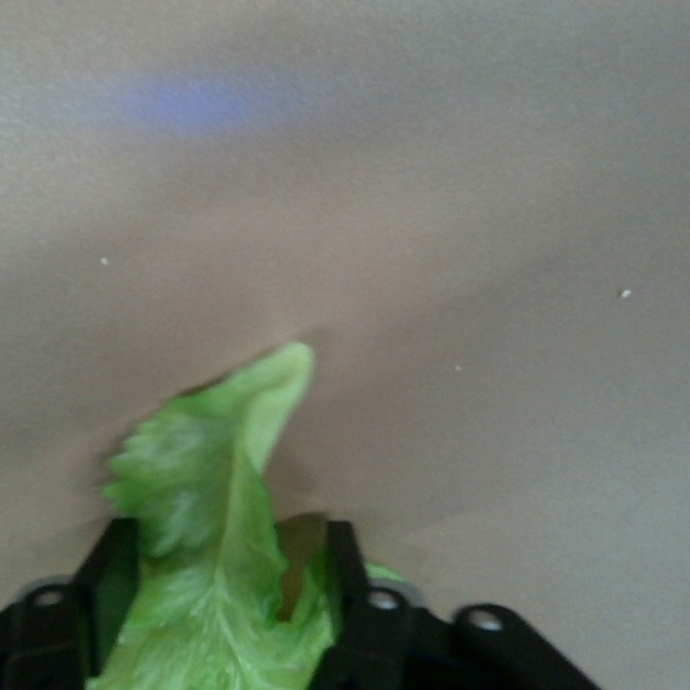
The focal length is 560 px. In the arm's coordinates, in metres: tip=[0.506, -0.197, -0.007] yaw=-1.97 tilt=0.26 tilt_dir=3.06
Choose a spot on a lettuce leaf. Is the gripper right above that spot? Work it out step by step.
Lettuce leaf: pixel (204, 628)
Going straight down, the gripper lands at: (234, 549)
Gap right in the image ≈ -0.009 m
Gap up in the image ≈ -0.005 m
Image right, in the arm's axes = (cos(yaw), sin(yaw)) = (cos(-1.97), sin(-1.97)) = (-0.389, -0.921)
Image up, in the arm's axes = (-sin(yaw), cos(yaw)) = (0.921, -0.389)
Move = gap right × image right + gap up × image up = -0.009 × (-0.389, -0.921) + (-0.005) × (0.921, -0.389) = (-0.001, 0.010) m
New position = tip + move = (0.506, -0.197) + (-0.001, 0.010) = (0.505, -0.187) m
Distance to move = √((-0.001)² + 0.010²) = 0.010 m
Lined up (within 0.02 m)? 0.010 < 0.02, so yes
